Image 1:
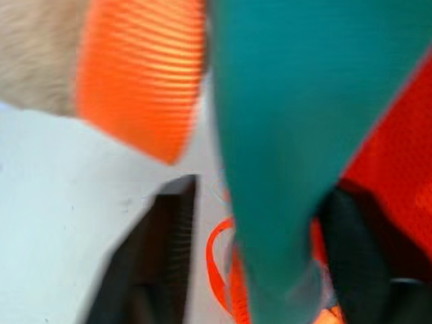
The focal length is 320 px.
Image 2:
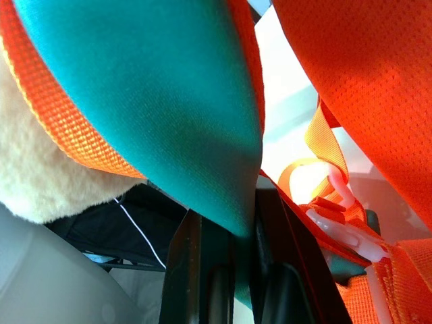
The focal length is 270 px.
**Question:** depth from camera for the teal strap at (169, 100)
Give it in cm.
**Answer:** About 5.7 cm

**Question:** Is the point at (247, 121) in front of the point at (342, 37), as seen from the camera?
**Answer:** Yes

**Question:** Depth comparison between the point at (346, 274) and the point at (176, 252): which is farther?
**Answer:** The point at (346, 274)

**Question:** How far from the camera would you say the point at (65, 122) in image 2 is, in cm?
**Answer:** About 6.1 cm

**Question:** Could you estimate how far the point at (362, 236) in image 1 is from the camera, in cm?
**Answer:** About 6.7 cm

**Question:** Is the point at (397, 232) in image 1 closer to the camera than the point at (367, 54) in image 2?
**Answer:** Yes

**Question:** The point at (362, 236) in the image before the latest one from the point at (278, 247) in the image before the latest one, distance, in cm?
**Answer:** About 2.3 cm

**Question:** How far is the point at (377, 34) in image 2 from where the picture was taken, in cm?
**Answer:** About 9.1 cm

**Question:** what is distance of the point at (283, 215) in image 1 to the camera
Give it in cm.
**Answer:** About 7.8 cm

